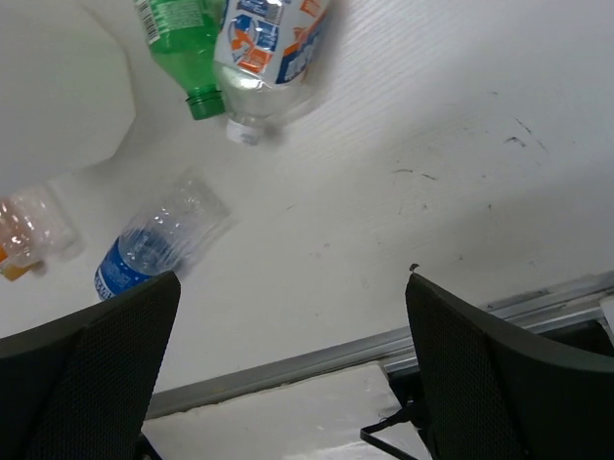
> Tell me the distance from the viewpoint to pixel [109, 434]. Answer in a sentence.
The scene depth at pixel [109, 434] is 0.098 m.
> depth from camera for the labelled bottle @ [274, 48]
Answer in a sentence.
The labelled bottle @ [274, 48] sits 0.267 m from the camera.
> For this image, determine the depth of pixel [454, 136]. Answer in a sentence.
Pixel [454, 136] has a depth from the camera of 0.305 m.
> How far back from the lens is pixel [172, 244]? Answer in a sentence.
Pixel [172, 244] is at a depth of 0.431 m.
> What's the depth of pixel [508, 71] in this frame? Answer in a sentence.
The depth of pixel [508, 71] is 0.278 m.
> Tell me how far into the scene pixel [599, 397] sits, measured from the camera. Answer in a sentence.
The camera sees pixel [599, 397] at a depth of 0.050 m.
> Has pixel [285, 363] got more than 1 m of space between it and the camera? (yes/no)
No
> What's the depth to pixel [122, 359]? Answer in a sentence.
From the lens, pixel [122, 359] is about 0.105 m away.
